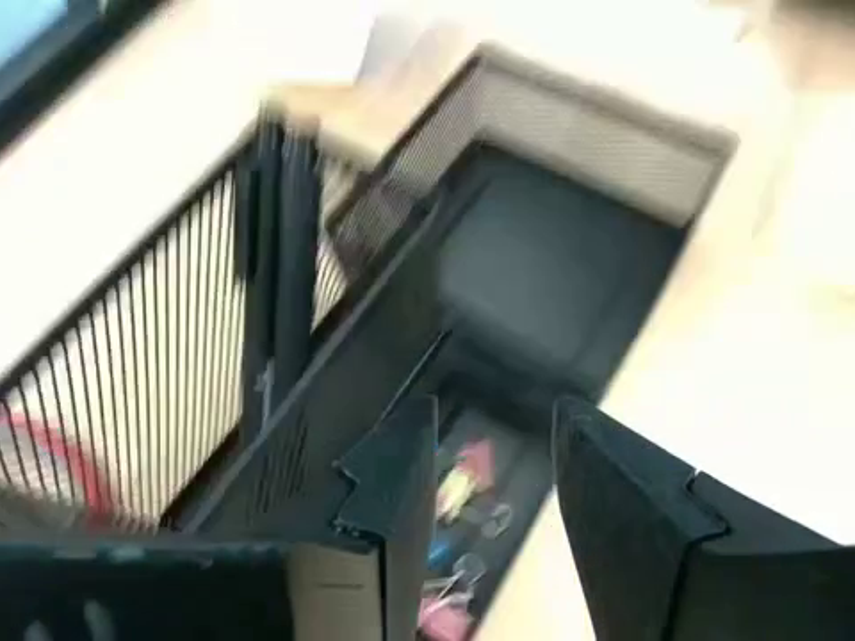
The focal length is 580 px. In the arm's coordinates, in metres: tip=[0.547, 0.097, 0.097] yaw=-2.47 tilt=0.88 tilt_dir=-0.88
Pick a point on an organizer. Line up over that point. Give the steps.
Organizer: pixel (561, 267)
Where the gripper would land: (482, 525)
Error right in the image ≈ 0.035 m
Error up in the image ≈ 0.097 m
Image right, in the arm's axes = (cos(yaw), sin(yaw)) = (cos(-2.47), sin(-2.47)) = (-0.783, -0.622)
Image up, in the arm's axes = (-sin(yaw), cos(yaw)) = (0.622, -0.783)
Move = error right · image right + error up · image up = 0.035 · (-0.783, -0.622) + 0.097 · (0.622, -0.783) = (0.033, -0.098) m
New position = tip + move = (0.547, 0.097) + (0.033, -0.098) = (0.580, -0.001) m
Distance to move = √(0.033² + (-0.098)²) = 0.103 m
Lined up to begin with (within 0.02 m)? 0.103 ≥ 0.02, so no
